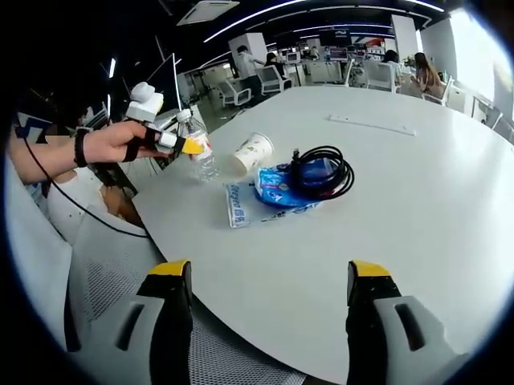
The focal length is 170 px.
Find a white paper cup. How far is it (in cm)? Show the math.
Position in the image: (258, 147)
Edges: (238, 168), (268, 138)
Apparent size = sqrt((268 - 238)^2 + (168 - 138)^2) = 42 px
Actual size: about 9.2 cm
Distance = focal length * actual size / apparent size = 170 * 9.2 / 42 = 37.2 cm
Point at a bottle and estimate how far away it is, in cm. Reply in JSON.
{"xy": [191, 128], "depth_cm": 31.9}
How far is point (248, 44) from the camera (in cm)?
355.8
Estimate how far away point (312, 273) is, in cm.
18.2
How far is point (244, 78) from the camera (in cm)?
295.2
